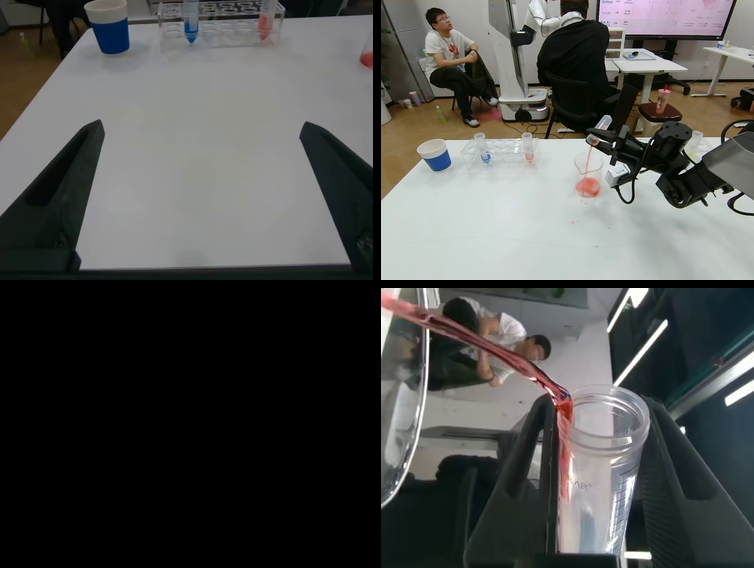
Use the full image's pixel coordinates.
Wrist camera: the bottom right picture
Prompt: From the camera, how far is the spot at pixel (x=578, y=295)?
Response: 321 cm.

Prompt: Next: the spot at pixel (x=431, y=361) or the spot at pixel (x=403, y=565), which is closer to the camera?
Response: The spot at pixel (x=403, y=565).

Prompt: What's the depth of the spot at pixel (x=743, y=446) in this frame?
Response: 378 cm.

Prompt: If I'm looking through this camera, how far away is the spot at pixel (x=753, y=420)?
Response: 365 cm.

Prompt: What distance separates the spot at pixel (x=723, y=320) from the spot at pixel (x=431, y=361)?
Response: 341 cm.

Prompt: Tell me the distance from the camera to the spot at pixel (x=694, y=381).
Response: 365 cm.

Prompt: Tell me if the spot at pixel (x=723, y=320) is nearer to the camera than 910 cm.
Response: Yes.

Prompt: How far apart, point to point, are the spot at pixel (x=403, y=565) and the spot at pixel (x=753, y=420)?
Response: 393 cm.

